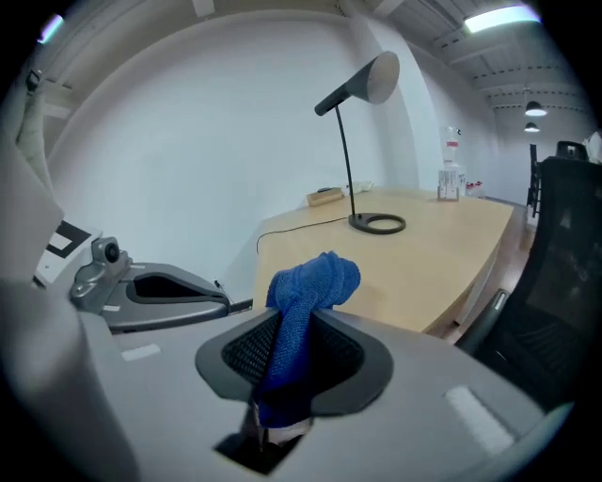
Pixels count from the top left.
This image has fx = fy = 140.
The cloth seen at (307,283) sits 109 millimeters from the camera.
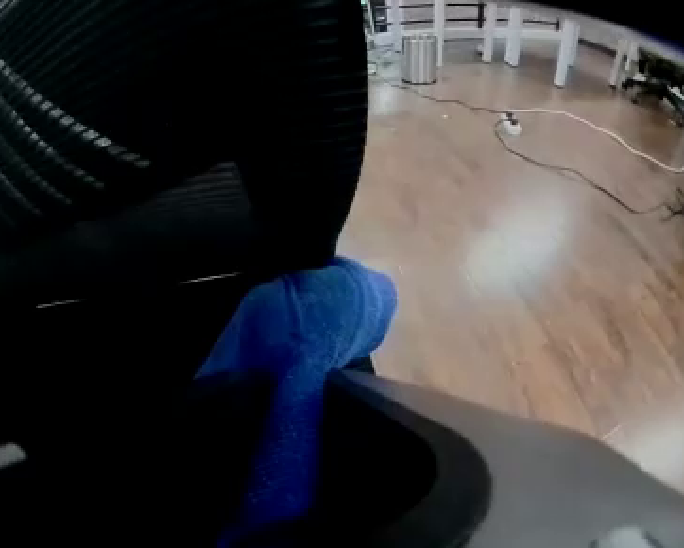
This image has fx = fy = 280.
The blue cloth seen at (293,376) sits 103 millimeters from the camera.
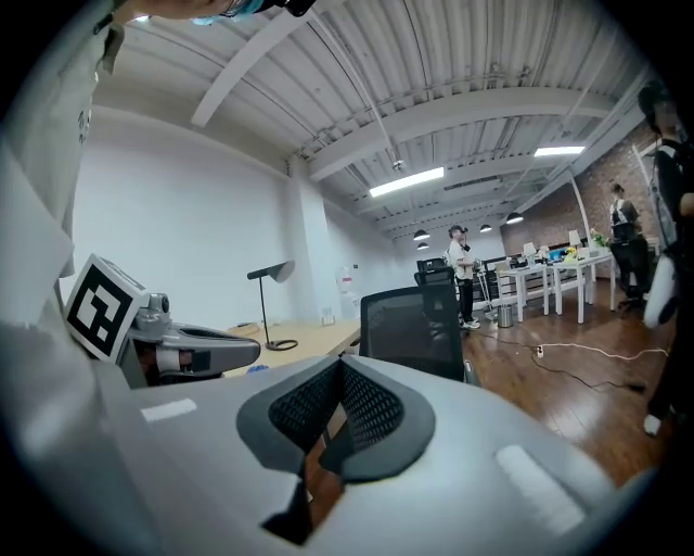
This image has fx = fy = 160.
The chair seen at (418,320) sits 714 millimeters from the camera.
